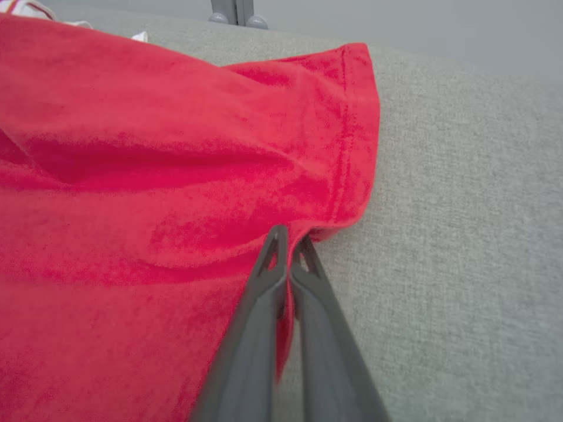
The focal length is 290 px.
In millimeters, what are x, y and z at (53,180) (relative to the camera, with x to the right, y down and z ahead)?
(-97, -13, 121)

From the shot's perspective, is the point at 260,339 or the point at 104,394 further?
the point at 104,394

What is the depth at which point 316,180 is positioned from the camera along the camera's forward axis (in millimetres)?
127

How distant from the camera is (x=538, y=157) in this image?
165 millimetres

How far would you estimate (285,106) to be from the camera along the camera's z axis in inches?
5.71

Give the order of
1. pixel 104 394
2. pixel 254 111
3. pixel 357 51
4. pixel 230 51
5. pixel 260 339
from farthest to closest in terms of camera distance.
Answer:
pixel 230 51 > pixel 357 51 > pixel 254 111 > pixel 104 394 > pixel 260 339

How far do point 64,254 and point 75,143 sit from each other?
0.144 feet

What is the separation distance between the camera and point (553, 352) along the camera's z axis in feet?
0.359

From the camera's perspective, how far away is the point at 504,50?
45.2cm

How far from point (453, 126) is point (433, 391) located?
0.143m

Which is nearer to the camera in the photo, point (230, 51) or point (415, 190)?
point (415, 190)

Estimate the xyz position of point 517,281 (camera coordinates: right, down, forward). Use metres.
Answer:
(0.101, 0.030, 0.123)

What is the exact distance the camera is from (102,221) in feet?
0.373

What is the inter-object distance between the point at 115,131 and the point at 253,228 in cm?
6.8

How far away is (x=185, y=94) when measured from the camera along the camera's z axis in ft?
0.433

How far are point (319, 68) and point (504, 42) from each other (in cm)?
46.2

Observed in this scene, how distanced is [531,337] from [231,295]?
0.117 m

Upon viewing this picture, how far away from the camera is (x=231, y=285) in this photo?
10.7 centimetres

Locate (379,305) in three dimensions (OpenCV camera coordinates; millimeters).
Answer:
(38, 37, 114)

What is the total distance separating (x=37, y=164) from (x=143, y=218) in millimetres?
54

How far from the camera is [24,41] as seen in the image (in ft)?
0.396

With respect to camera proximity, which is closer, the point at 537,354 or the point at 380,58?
the point at 537,354

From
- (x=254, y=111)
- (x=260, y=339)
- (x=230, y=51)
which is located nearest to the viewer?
(x=260, y=339)
